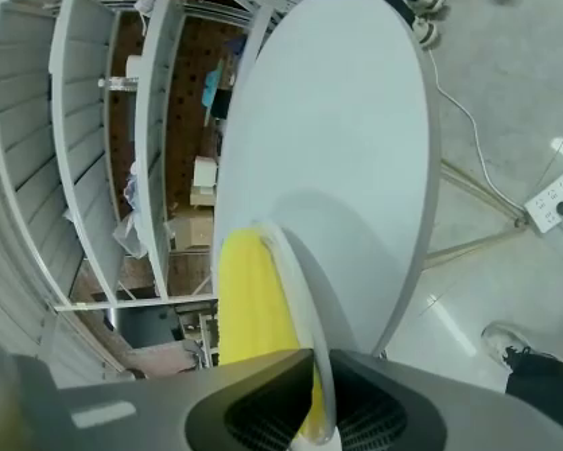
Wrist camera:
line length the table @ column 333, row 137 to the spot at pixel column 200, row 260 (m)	2.178
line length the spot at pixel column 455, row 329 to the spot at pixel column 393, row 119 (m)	0.733
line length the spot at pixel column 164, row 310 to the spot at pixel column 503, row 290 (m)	2.422
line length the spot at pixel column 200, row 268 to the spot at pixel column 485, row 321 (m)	2.294
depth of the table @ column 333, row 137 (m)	0.104
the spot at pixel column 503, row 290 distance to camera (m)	0.338
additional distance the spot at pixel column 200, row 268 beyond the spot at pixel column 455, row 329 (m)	1.679
